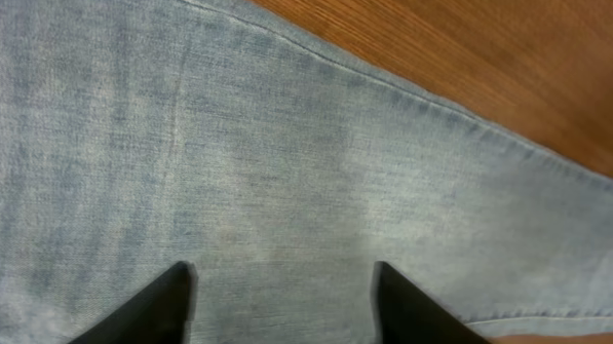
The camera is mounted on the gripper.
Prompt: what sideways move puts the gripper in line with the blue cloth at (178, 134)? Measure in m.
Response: Left: 0.058 m

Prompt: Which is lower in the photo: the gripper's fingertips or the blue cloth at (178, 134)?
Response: The gripper's fingertips

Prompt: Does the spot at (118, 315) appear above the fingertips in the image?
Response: No

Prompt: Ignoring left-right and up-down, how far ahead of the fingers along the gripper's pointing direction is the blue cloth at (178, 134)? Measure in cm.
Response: Roughly 9.8 cm

